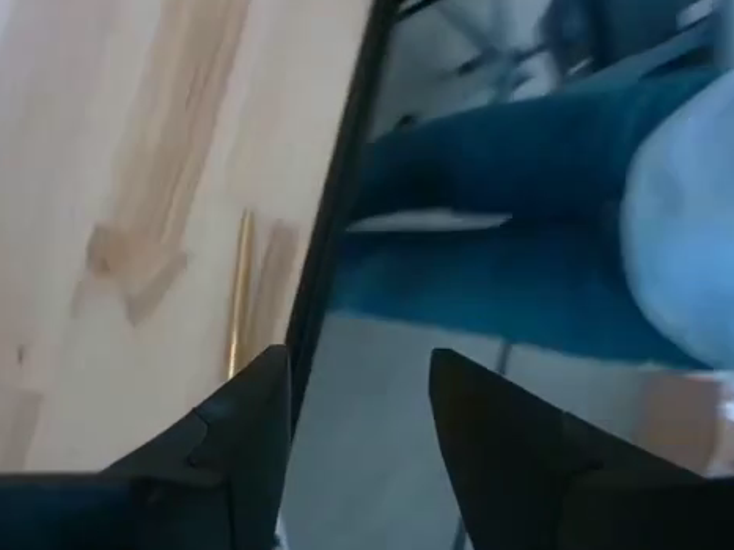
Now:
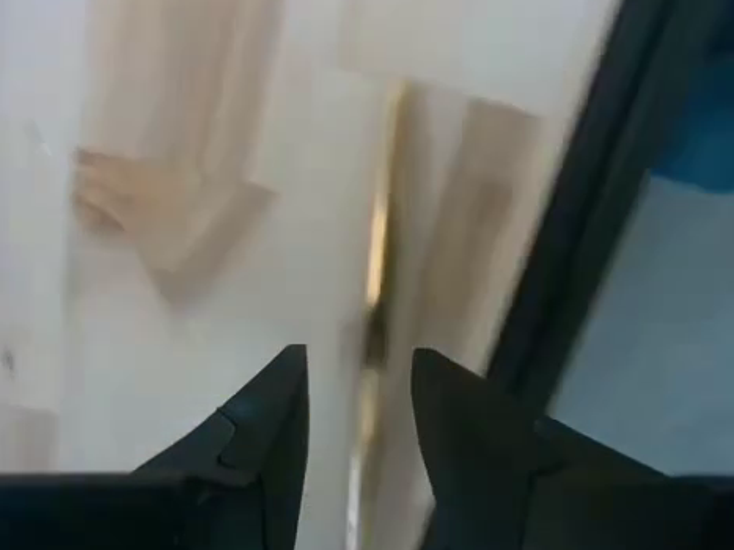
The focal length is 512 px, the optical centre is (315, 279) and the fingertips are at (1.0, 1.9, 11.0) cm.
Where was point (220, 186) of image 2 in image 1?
[166, 251]
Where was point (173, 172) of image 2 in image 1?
[144, 240]
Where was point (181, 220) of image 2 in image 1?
[144, 269]
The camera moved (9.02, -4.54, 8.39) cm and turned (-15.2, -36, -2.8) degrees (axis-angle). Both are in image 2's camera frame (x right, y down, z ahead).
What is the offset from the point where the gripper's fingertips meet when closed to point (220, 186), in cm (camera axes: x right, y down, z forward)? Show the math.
Match in image 1: (166, 251)
Lens distortion: small
With the camera's turn undone = (166, 251) rotated by (15.2, 36, 2.8) degrees = (507, 103)
Parallax in x = 507 − 220 = 287 px
Pixels from centre = 507 − 315 = 192 px
Depth = (focal length × move right − pixels from centre × move ahead) ÷ parallax = (512 × 9.02 − 192 × 8.39) ÷ 287 = (4618.24 − 1610.88) ÷ 287 = 3007.36 ÷ 287 = 10.5 cm
Right of the camera = (x − centre x) × depth ÷ focal length = (220 − 315) × 10.5 ÷ 512 = -1.9 cm
Down from the camera = (y − centre y) × depth ÷ focal length = (186 − 279) × 10.5 ÷ 512 = -1.9 cm
Offset = (right, down, depth) − fingertips = (-1.9, -1.9, 10.5) − (1.0, 1.9, 11.0) = (-2.9, -3.8, -0.5) cm
Between the fingers? no
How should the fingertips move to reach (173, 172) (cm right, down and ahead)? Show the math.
Match in image 1: (144, 240)
Lens distortion: small
With the camera's turn undone = (144, 240) rotated by (15.2, 36, 2.8) degrees = (484, 92)
Parallax in x = 484 − 173 = 311 px
Pixels from centre = 484 − 315 = 169 px
Depth = (focal length × move right − pixels from centre × move ahead) ÷ parallax = (512 × 9.02 − 169 × 8.39) ÷ 311 = (4618.24 − 1417.91) ÷ 311 = 3200.33 ÷ 311 = 10.3 cm
Right of the camera = (x − centre x) × depth ÷ focal length = (173 − 315) × 10.3 ÷ 512 = -2.9 cm
Down from the camera = (y − centre y) × depth ÷ focal length = (172 − 279) × 10.3 ÷ 512 = -2.2 cm
Offset = (right, down, depth) − fingertips = (-2.9, -2.2, 10.3) − (1.0, 1.9, 11.0) = (-3.9, -4.1, -0.7) cm
Between the fingers? no
